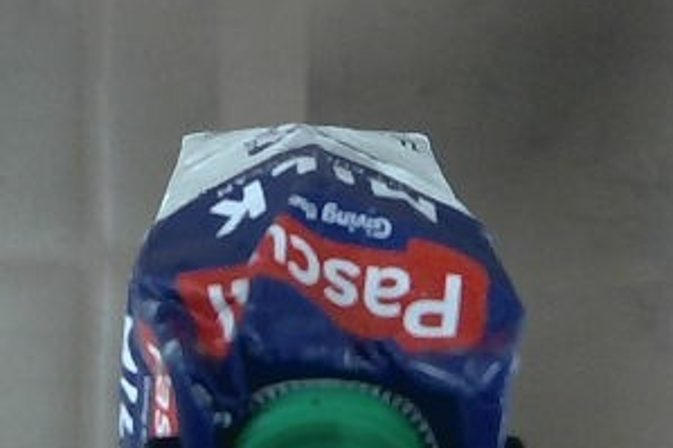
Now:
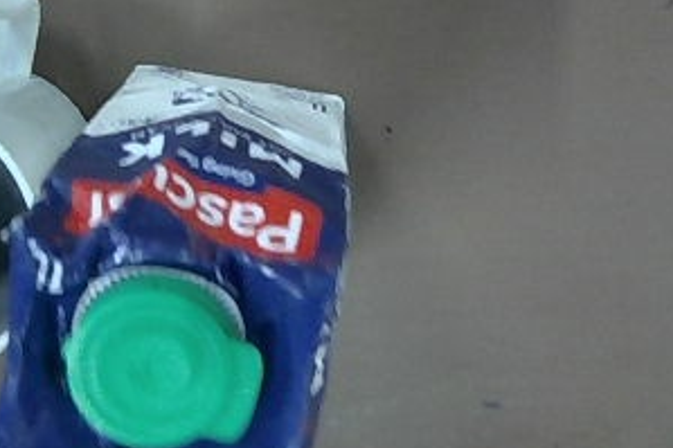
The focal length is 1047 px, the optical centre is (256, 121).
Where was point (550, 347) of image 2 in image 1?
out of view
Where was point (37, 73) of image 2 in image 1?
out of view
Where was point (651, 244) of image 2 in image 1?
out of view
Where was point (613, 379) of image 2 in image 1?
out of view
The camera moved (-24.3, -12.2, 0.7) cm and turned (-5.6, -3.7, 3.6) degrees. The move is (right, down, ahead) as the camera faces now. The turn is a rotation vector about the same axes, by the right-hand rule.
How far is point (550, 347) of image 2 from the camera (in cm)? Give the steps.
Same point in image 1: out of view, so can't triangulate
Depth ≈ 39.1 cm
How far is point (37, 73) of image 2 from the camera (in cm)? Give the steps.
Same point in image 1: out of view, so can't triangulate
Depth ≈ 37.6 cm
